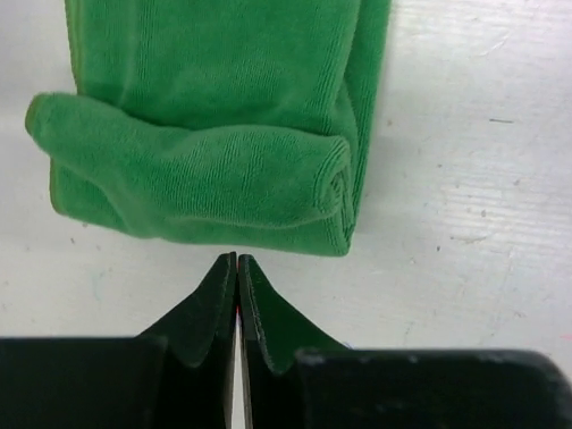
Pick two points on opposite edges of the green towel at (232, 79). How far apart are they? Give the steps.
True size ~ 15.2 cm
Edges: (71, 55), (373, 100)
Apparent size = sqrt((373 - 71)**2 + (100 - 55)**2) = 305 px
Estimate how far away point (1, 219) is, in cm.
29.1
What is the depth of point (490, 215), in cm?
21.2
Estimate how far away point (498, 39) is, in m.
0.19
